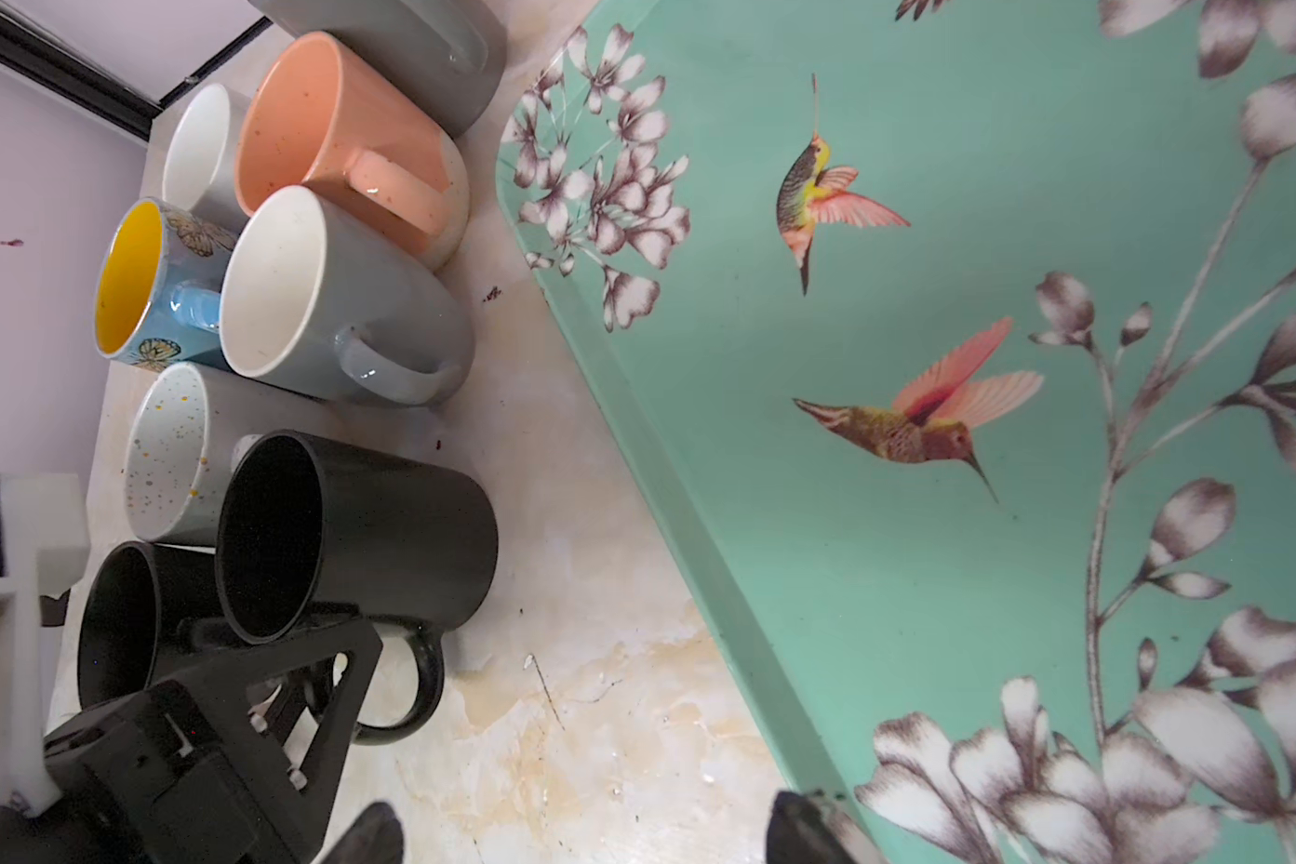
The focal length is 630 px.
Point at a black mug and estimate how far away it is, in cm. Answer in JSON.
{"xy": [354, 534], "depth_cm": 24.0}
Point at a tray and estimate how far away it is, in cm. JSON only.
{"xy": [1135, 693], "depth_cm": 16.7}
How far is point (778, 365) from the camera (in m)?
0.24
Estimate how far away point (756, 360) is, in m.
0.24
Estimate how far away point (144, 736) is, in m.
0.17
